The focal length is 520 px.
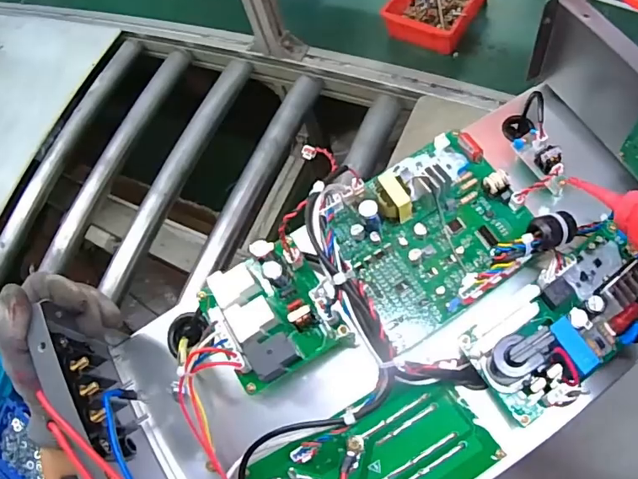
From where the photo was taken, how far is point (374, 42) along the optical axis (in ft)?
2.83

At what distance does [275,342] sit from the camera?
0.36 m

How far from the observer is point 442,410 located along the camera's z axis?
35.7 cm

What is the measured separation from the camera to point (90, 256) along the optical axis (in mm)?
1144

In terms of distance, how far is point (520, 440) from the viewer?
0.34 meters

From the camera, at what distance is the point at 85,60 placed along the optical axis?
1.01m

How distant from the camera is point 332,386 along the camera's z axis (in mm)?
391
